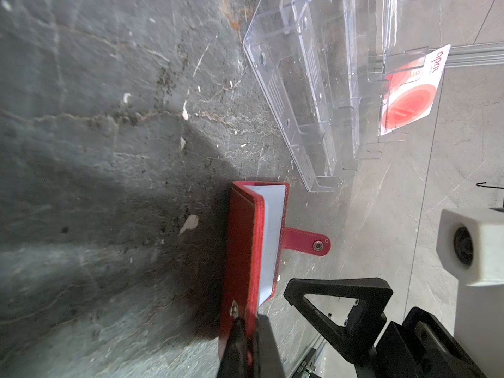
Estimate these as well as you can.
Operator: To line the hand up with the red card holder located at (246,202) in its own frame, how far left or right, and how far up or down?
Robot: 0.1 centimetres left, 3.3 centimetres up
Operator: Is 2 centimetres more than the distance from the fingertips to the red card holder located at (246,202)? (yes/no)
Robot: no
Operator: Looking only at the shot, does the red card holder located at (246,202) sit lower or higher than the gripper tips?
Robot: higher
